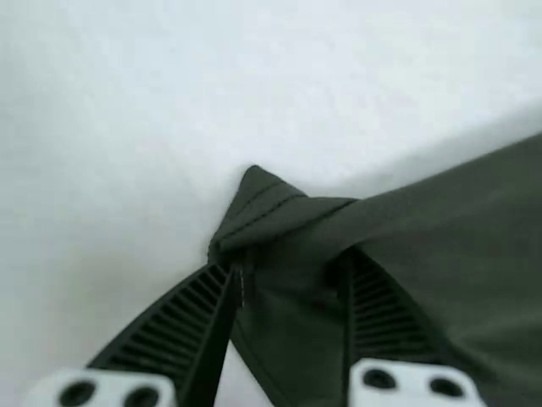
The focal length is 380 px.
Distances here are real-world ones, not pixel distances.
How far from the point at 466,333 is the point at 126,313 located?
12.5 cm

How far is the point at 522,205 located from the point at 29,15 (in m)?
0.163

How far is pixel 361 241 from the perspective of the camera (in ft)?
0.423

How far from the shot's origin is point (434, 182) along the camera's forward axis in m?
0.123

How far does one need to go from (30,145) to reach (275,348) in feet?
0.366

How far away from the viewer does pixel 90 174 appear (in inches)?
5.10

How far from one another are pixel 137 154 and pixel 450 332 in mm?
126

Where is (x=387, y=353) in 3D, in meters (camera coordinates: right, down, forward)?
(0.025, 0.032, 0.083)

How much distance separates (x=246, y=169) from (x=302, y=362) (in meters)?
0.077

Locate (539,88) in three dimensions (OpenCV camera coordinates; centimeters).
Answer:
(8.0, -3.4, 11.3)

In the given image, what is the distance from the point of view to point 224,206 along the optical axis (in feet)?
0.428

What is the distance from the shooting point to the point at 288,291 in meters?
0.136

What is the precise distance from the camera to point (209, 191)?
12.9 centimetres

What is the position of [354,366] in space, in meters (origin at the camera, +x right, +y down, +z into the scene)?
(0.017, 0.033, 0.078)

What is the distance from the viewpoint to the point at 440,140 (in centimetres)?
12.0

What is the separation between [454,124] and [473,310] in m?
0.066

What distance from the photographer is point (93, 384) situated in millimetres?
73

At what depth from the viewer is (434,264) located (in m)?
0.132
